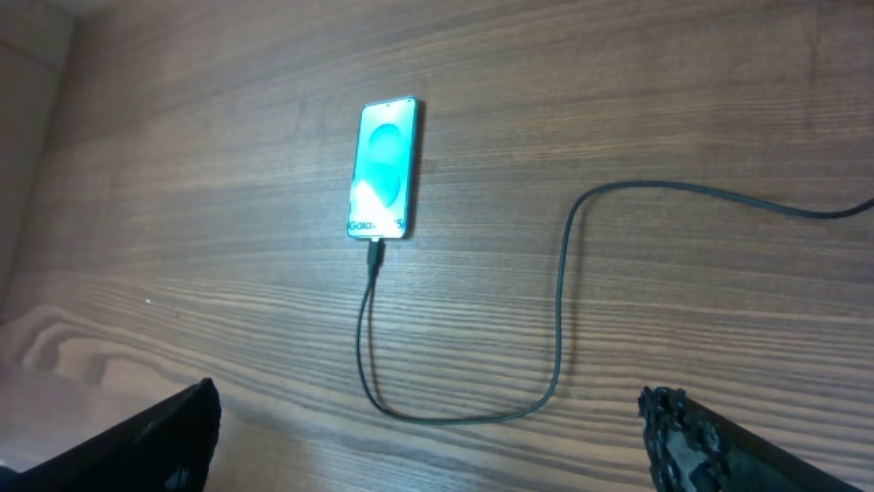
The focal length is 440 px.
the phone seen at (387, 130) sideways correction (centimeters):
left by 4.9
approach-axis distance from fingertips to the phone (centimeters):
38.9
